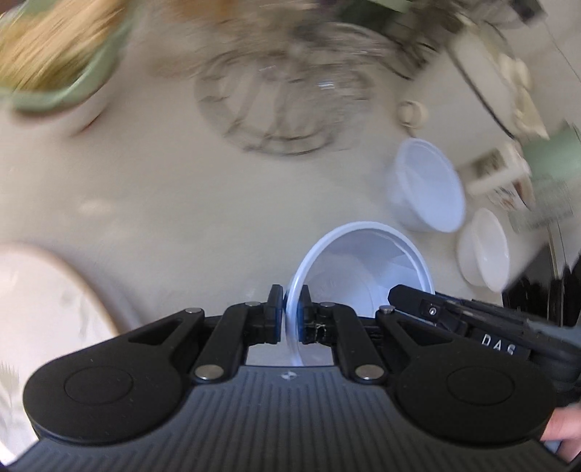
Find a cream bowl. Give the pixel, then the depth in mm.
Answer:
(485, 251), 344 mm

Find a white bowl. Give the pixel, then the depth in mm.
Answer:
(367, 269), 196 mm

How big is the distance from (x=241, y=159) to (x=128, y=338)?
0.199m

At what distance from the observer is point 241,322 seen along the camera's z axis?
0.288 ft

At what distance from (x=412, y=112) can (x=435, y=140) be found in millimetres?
53

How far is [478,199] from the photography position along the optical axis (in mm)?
385

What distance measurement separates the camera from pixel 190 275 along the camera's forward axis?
0.651ft

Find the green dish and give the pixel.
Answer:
(62, 62)

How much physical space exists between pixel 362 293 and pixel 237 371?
0.153m

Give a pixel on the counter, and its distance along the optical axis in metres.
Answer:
[153,189], 0.205 metres

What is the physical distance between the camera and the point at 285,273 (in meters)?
0.228

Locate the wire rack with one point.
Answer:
(284, 102)

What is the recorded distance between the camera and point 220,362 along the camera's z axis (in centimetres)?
6.3

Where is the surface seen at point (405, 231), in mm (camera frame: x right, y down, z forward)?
(132, 4, 294)

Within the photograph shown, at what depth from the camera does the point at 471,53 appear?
22.4 cm

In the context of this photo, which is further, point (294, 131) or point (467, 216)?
point (467, 216)

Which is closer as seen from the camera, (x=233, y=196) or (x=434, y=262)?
(x=233, y=196)

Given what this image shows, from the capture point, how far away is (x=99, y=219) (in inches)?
7.12

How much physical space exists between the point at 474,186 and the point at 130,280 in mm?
450

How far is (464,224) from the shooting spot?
346mm

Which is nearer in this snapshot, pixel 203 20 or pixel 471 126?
pixel 203 20

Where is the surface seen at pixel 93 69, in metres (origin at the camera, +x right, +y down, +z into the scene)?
(-0.125, -0.101, 0.116)
